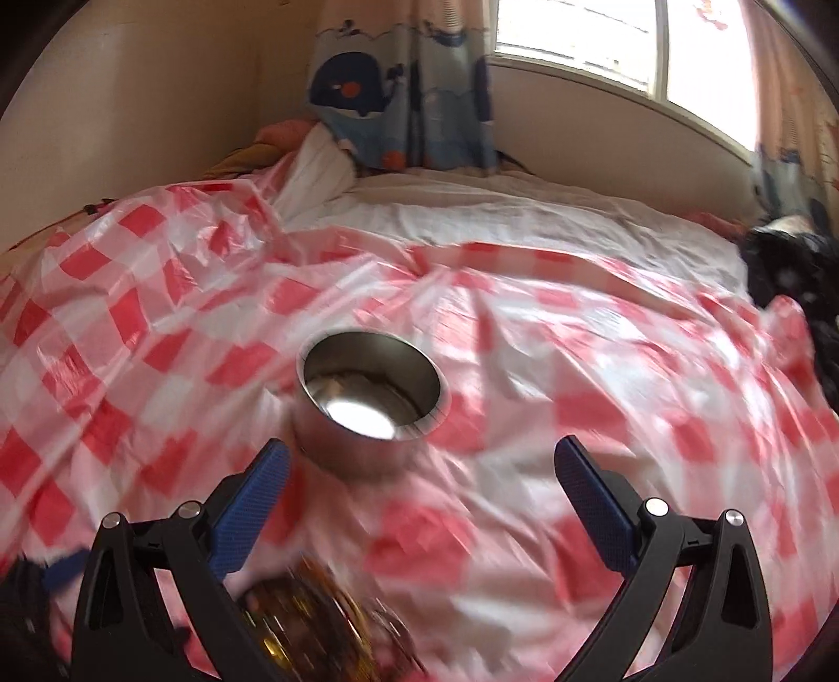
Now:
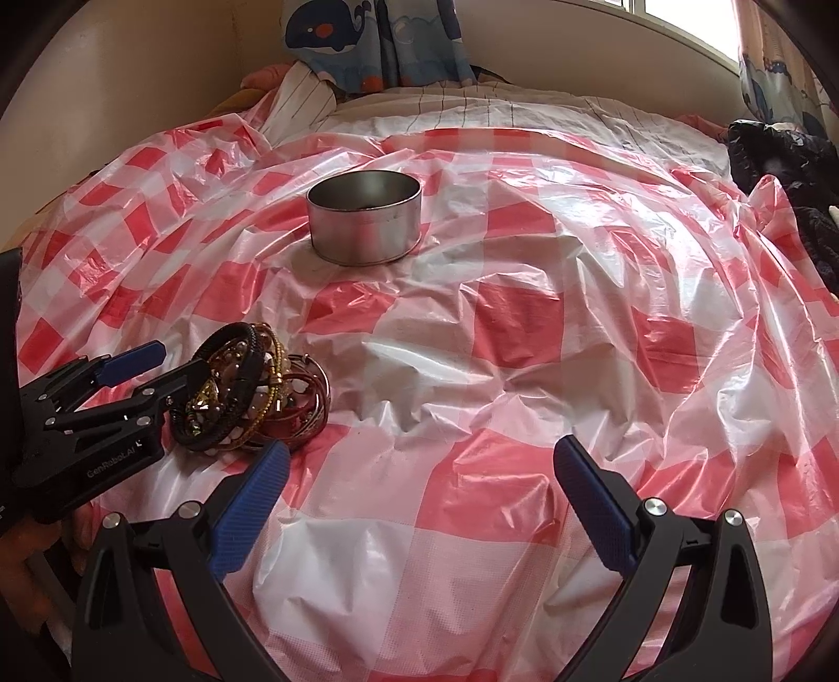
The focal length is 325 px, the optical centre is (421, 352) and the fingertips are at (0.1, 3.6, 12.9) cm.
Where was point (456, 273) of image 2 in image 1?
[533, 499]
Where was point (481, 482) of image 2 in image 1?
out of view
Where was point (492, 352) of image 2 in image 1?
[567, 588]
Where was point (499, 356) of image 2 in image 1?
[573, 590]
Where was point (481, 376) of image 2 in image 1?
[557, 614]
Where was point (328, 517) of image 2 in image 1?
out of view
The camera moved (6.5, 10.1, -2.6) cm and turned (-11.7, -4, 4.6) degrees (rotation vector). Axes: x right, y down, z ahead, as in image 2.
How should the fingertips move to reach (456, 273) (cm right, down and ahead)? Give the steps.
Match in image 1: (533, 499)
Lens distortion: too large to triangulate
Depth by eye ~ 21.7 cm
Right of the camera ~ 2.5 cm
Down from the camera ~ -5.4 cm
Offset = (right, down, depth) - fingertips = (2.5, -5.4, 21.7) - (0.1, 3.6, 12.9) = (2.4, -9.0, 8.8) cm
Between the fingers? no
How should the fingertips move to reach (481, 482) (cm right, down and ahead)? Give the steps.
Match in image 1: out of view, so can't triangulate
Depth by eye ~ 12.0 cm
Right of the camera ~ 2.4 cm
Down from the camera ~ 5.2 cm
Offset = (right, down, depth) - fingertips = (2.4, 5.2, 12.0) - (0.1, 3.6, 12.9) = (2.3, 1.6, -0.9) cm
Between the fingers? maybe
